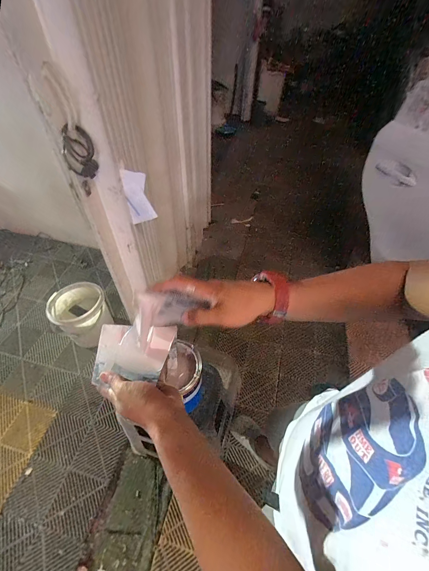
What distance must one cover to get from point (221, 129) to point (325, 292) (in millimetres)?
1342

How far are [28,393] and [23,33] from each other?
1.512 m

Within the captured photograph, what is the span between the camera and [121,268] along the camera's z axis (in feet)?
3.194

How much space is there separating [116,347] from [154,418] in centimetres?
15.0

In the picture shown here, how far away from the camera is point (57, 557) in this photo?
1.022 meters

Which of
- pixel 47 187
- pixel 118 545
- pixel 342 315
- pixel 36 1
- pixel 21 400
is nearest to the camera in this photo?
pixel 342 315

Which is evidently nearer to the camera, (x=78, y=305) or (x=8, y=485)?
(x=8, y=485)

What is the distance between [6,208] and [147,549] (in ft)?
7.742

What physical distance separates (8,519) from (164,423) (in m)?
1.314

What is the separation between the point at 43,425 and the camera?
131.2 cm

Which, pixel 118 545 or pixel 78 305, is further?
pixel 78 305

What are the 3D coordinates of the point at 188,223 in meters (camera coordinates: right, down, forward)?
(-0.175, -0.426, 1.755)

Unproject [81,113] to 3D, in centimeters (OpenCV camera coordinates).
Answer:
(-32.1, -41.8, 61.6)

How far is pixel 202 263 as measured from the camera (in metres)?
2.028

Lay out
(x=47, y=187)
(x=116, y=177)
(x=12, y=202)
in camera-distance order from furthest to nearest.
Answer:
1. (x=12, y=202)
2. (x=47, y=187)
3. (x=116, y=177)

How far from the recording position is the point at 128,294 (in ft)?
3.427

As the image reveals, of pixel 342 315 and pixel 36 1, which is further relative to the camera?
pixel 36 1

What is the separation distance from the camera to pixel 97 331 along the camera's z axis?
145.0 cm

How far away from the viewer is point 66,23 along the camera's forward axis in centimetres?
50.7

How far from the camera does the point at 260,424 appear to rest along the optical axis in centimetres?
129.1

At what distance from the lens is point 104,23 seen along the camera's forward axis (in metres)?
0.566

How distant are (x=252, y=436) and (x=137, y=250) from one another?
1030 millimetres

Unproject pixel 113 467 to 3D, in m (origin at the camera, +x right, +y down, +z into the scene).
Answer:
(-0.463, 0.831, 1.209)
